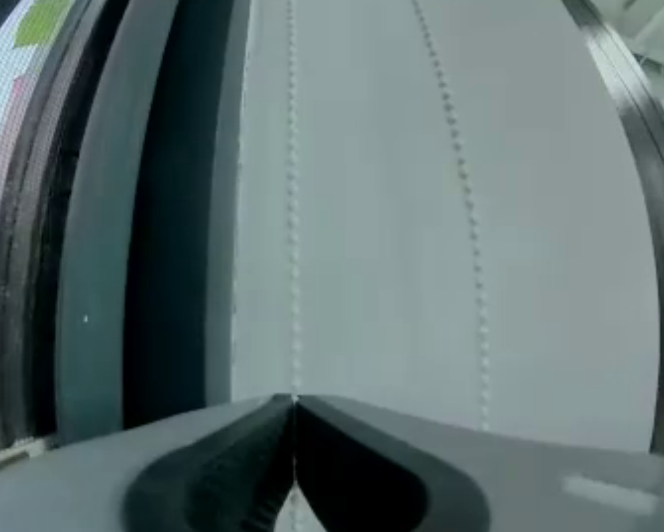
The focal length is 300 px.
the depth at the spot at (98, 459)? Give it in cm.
It's 5.5 centimetres away.
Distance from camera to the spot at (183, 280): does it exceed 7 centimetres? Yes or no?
yes
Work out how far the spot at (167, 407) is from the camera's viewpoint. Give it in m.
Close to 0.100 metres.
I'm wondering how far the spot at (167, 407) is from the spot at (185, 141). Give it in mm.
Looks like 111 millimetres.
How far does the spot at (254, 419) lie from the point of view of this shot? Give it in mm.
Somewhere near 88 millimetres.
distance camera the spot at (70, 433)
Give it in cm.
Roughly 6.2 centimetres.
